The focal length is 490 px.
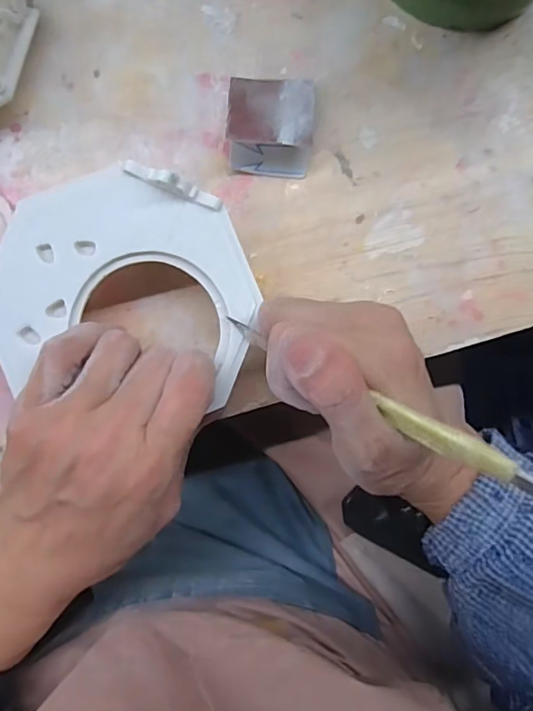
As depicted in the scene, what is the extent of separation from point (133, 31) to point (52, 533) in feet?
0.810

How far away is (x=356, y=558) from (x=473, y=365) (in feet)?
1.392

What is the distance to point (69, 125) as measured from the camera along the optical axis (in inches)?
9.51

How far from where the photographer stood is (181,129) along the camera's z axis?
0.250 metres

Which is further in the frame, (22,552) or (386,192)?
(386,192)

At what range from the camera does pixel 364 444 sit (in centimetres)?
19.1

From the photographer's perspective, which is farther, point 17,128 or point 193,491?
point 193,491

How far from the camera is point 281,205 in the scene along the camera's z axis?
259mm

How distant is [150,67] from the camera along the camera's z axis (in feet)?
0.811

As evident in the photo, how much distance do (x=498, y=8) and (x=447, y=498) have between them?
0.246 metres

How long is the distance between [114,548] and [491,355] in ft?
1.891

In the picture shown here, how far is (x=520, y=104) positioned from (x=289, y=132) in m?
0.138

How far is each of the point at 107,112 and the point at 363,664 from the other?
1.088ft

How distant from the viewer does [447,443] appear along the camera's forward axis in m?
0.183

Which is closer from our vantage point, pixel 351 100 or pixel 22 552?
pixel 22 552

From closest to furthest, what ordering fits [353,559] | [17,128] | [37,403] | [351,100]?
1. [37,403]
2. [17,128]
3. [351,100]
4. [353,559]

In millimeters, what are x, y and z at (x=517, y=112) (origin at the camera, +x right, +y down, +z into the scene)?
(137, -134, 279)

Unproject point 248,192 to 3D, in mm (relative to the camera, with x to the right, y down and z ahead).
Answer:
(-10, -86, 255)

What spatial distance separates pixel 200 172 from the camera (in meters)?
0.251

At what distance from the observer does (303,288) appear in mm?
260

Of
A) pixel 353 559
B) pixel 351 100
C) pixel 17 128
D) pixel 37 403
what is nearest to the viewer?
pixel 37 403

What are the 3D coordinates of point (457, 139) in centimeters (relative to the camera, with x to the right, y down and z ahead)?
(10.2, -11.8, 27.4)

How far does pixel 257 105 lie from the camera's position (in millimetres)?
243
